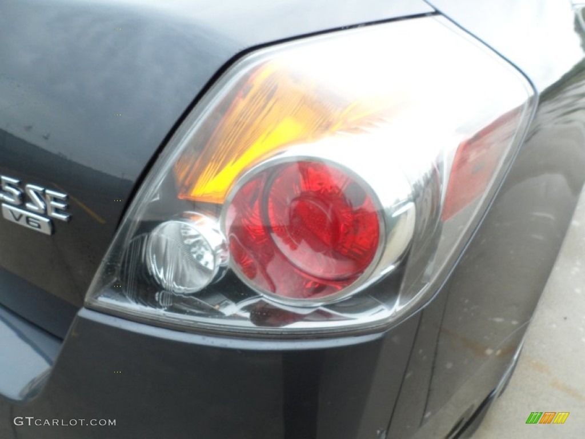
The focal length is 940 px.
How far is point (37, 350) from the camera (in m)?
0.909
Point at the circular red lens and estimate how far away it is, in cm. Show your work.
Location: (302, 230)
Endpoints: (226, 230), (379, 230)
Size in the image = 379 - 226 = 153 px
Real size ~ 12.6 cm
Distance = focal length * real size / size in the image = 940 * 12.6 / 153 = 77.4 cm
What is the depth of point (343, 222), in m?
0.768
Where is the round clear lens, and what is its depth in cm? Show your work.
Location: (185, 254)
Endpoints: (151, 274), (220, 234)
Size in the image = sqrt((220 - 151)**2 + (274 - 234)**2) = 80 px
Real size ~ 6.8 cm
Distance = focal length * real size / size in the image = 940 * 6.8 / 80 = 79.9 cm
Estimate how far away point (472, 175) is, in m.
0.825
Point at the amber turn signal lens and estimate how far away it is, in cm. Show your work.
Location: (269, 128)
Endpoints: (174, 172), (387, 98)
Size in the image = sqrt((387 - 174)**2 + (172 - 98)**2) = 225 px
Real size ~ 18.8 cm
Distance = focal length * real size / size in the image = 940 * 18.8 / 225 = 78.5 cm
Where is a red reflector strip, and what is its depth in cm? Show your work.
Location: (479, 163)
Endpoints: (442, 219), (516, 108)
Size in the image = sqrt((516 - 442)**2 + (219 - 108)**2) = 133 px
Real size ~ 11.8 cm
Distance = focal length * real size / size in the image = 940 * 11.8 / 133 = 83.4 cm
